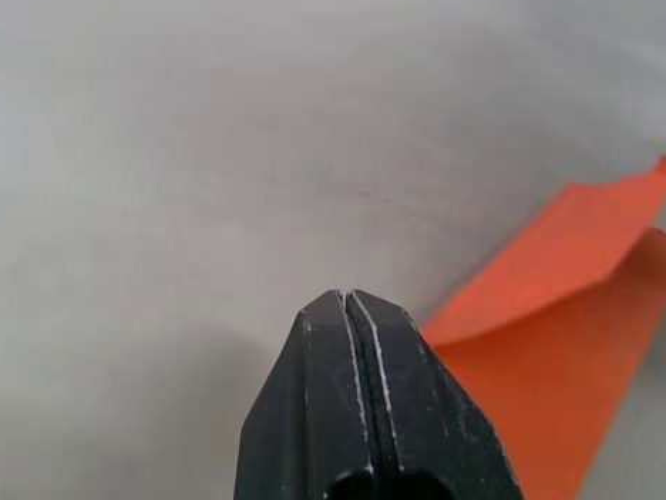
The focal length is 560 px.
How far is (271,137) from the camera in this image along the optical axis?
170mm

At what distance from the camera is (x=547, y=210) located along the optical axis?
0.184 m

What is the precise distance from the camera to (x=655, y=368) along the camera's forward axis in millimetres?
146

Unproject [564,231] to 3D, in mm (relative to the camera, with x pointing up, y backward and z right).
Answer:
(5, -170, 68)

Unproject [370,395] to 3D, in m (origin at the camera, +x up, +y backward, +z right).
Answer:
(-0.017, -0.066, 0.004)

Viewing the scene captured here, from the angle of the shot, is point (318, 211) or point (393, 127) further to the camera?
point (393, 127)

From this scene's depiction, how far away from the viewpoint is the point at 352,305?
84mm

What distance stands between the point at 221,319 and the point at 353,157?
0.073 m

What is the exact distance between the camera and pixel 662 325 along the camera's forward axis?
156 mm

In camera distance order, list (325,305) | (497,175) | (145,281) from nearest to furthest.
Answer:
(325,305), (145,281), (497,175)

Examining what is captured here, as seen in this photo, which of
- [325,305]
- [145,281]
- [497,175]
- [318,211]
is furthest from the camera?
[497,175]

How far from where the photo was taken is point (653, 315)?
0.512 ft

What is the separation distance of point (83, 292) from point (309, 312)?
6.4 cm

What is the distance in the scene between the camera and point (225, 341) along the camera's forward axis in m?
0.122

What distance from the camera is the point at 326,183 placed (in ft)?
0.536

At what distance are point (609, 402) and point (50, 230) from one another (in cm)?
13.7

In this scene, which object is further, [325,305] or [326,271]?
[326,271]

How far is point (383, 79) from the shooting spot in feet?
0.678

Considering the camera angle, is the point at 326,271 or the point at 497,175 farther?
the point at 497,175

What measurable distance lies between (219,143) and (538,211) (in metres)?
0.102

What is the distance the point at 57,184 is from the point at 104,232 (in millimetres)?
20

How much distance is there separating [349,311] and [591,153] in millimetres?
164

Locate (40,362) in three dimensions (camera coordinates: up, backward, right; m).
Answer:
(-0.022, -0.108, -0.059)
